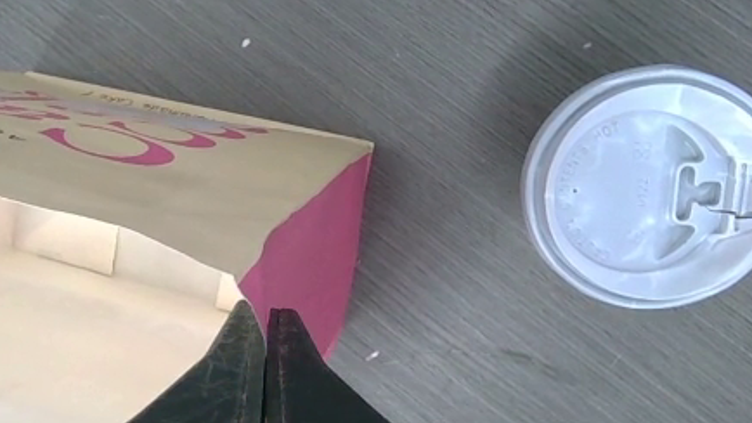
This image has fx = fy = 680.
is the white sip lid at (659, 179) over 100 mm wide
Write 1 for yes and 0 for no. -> 0
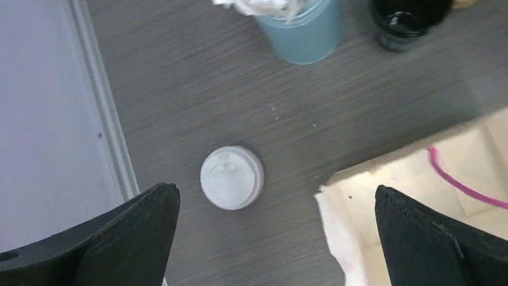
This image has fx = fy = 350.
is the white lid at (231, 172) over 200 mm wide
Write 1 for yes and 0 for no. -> 0
